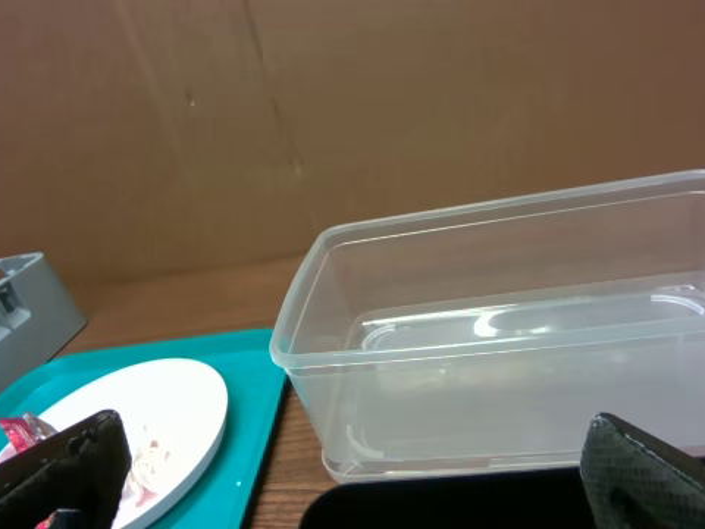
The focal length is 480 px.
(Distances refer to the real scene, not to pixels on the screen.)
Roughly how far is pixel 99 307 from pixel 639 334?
25.54 inches

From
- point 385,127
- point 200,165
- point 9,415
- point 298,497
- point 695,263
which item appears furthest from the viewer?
point 200,165

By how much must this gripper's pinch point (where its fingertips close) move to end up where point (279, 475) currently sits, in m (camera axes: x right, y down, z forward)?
(-0.050, 0.110, 0.231)

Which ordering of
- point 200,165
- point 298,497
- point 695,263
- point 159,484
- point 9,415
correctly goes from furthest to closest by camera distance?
point 200,165 → point 9,415 → point 695,263 → point 159,484 → point 298,497

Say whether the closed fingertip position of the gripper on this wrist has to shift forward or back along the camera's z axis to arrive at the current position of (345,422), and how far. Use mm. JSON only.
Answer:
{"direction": "forward", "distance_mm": 191}

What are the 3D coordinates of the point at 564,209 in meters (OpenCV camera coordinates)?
(0.172, -0.045, 0.385)

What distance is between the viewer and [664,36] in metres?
0.495

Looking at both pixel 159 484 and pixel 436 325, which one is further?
pixel 436 325

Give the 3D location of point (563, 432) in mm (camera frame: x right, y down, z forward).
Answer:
(120, 96, 270)

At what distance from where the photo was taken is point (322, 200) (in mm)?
621

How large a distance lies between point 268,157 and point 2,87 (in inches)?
13.70

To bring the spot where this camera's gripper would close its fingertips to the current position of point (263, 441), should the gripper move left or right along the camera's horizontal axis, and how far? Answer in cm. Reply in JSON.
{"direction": "left", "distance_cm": 6.3}

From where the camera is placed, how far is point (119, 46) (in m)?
0.556

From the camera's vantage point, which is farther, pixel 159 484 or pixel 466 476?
pixel 159 484

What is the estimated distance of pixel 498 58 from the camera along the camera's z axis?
1.709 feet

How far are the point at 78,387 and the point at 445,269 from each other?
0.381 m

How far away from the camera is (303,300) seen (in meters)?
0.338

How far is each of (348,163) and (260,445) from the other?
1.195 ft

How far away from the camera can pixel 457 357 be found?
0.244 metres

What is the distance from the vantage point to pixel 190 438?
1.188 feet

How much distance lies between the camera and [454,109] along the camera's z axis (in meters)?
0.552

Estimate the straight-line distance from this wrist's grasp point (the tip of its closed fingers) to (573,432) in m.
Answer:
0.224

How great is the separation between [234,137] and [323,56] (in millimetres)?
149

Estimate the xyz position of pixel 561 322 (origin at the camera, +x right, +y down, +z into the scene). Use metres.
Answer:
(0.175, 0.048, 0.397)

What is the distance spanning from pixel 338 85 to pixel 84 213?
1.326ft

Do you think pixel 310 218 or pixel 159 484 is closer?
pixel 159 484

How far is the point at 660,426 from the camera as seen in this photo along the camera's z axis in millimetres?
262
